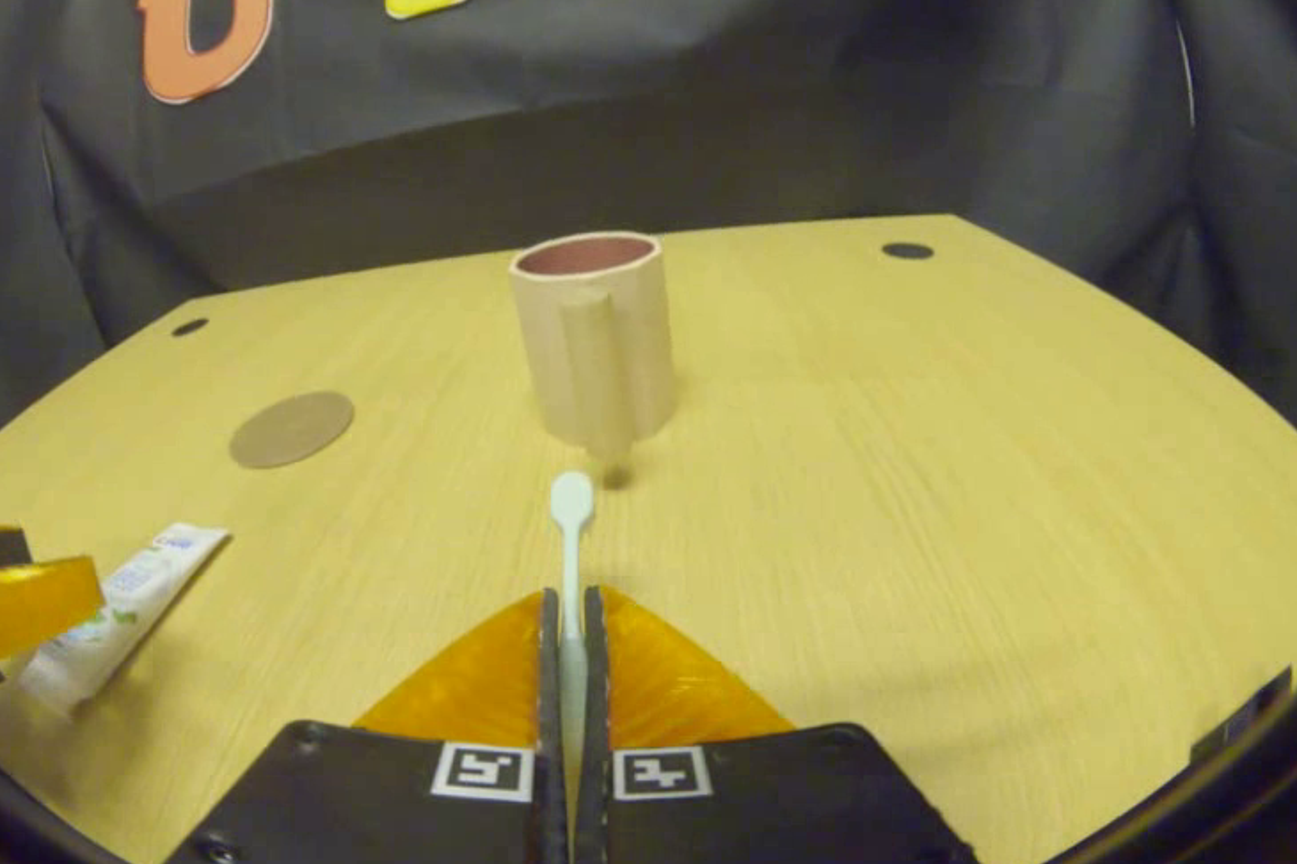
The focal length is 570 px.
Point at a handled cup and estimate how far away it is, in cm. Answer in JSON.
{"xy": [596, 336], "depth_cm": 24.1}
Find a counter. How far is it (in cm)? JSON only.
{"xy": [951, 493], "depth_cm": 21.5}
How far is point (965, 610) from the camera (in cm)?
15.6
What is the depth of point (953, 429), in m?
0.256
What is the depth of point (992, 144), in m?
0.526
